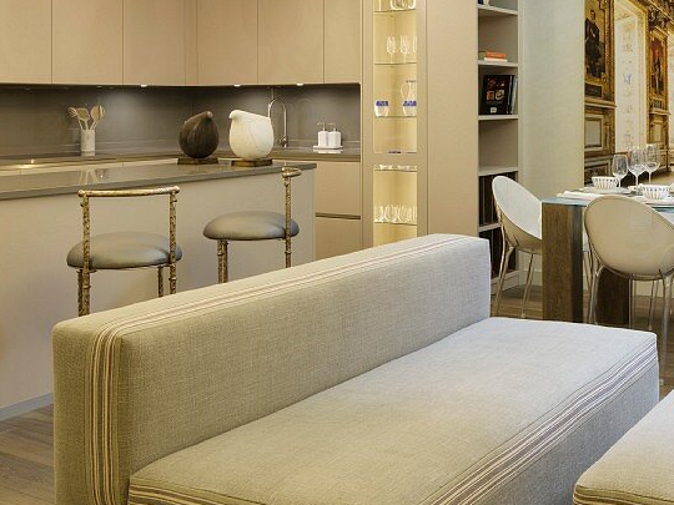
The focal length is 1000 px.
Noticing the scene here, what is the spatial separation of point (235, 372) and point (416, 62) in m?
4.43

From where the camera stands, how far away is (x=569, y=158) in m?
6.77

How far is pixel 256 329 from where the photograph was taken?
259cm

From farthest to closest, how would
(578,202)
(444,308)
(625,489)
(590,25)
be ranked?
(590,25)
(578,202)
(444,308)
(625,489)

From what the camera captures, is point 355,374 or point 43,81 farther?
point 43,81

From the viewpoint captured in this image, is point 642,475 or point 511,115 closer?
point 642,475

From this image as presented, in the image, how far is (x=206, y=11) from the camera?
7.93 meters

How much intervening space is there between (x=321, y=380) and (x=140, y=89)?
587 centimetres

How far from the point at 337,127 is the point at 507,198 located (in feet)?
8.28

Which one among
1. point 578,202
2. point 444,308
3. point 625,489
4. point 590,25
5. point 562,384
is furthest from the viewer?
point 590,25

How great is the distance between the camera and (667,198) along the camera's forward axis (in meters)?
4.74

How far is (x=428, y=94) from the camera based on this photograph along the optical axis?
653 centimetres

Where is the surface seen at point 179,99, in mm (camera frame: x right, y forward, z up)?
(-1307, 8568, 1287)

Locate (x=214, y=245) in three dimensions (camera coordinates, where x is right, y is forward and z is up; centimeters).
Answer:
(-61, 517, 4)

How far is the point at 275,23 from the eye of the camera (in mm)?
7572

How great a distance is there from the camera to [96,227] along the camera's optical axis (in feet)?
14.8

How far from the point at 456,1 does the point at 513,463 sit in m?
4.48

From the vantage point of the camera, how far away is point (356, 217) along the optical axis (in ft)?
23.0

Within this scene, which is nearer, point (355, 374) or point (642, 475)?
point (642, 475)

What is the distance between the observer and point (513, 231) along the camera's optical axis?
17.7 ft

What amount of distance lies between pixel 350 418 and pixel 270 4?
556cm

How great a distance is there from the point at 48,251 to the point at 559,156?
12.4 feet

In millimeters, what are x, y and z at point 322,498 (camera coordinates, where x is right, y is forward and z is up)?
(-26, 2049, -495)
